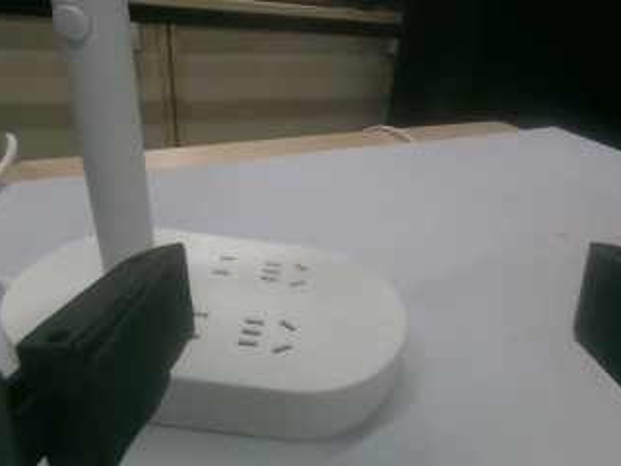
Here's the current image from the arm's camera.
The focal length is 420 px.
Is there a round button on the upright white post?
Yes, near the top.

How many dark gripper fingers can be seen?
Two fingers.

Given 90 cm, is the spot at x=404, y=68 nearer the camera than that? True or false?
false

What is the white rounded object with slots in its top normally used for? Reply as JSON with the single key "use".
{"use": "plugging in electrical devices to give them power"}

